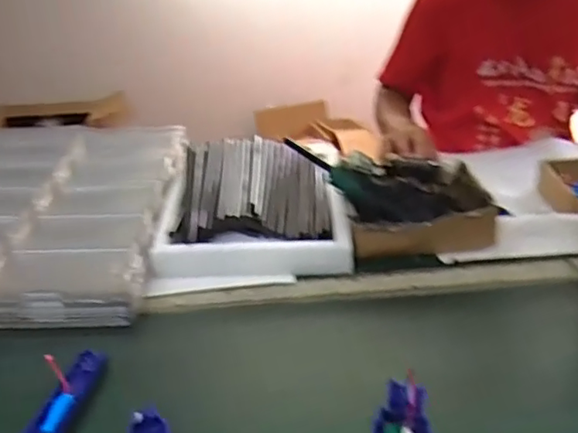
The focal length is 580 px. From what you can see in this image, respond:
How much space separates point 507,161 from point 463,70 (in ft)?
0.679

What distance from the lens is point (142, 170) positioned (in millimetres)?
1202

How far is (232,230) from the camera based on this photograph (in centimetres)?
89.0

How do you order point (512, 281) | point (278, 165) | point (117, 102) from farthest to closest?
point (117, 102), point (278, 165), point (512, 281)

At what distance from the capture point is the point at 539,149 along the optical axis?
3.944ft

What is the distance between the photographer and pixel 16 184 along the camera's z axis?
1103 millimetres

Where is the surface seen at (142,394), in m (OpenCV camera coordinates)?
(-0.189, 0.230, 0.741)

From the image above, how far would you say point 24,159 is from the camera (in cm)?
116.1

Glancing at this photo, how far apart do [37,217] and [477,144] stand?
0.908m

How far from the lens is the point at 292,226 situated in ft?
2.873

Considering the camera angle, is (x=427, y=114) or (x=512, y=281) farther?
(x=427, y=114)

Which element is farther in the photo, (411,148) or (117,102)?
(117,102)

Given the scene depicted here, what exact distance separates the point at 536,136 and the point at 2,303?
3.597 ft

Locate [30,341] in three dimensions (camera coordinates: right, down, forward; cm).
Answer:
(-32.9, 15.9, 72.4)

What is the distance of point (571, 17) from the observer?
116.7 cm

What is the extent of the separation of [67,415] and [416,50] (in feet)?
3.299

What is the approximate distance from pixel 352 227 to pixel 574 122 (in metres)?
0.776

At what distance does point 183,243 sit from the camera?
82.9 cm

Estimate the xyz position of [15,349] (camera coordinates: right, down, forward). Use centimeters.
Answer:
(-34.4, 16.8, 71.2)

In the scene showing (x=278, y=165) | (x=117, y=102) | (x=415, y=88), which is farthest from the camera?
(x=117, y=102)

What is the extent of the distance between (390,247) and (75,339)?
0.433 m

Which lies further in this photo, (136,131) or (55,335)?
(136,131)

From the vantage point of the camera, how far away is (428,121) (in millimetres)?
1340
